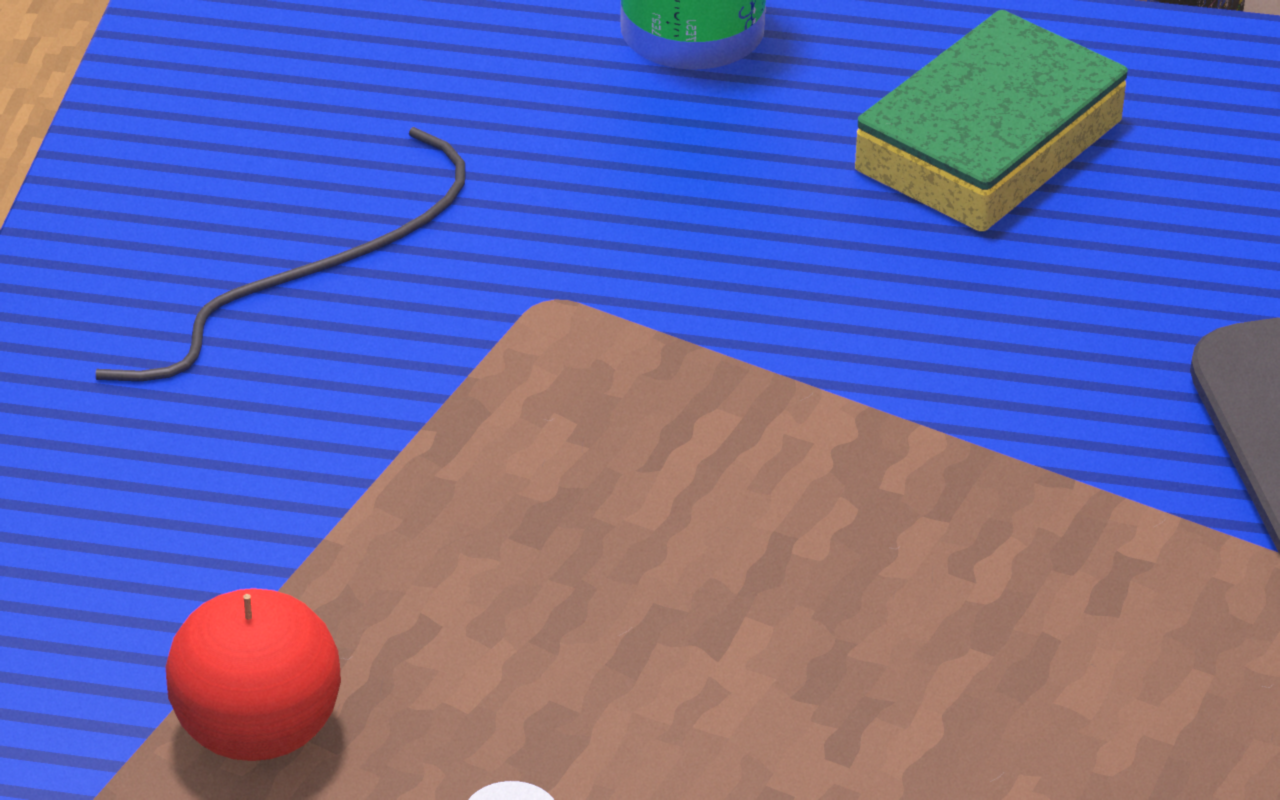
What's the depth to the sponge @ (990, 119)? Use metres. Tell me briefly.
1.6 m, roughly.
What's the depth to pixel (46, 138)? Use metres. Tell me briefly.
1.6 m, roughly.
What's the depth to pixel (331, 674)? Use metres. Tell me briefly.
1.3 m, roughly.
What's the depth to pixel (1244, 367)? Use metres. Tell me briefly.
1.5 m, roughly.
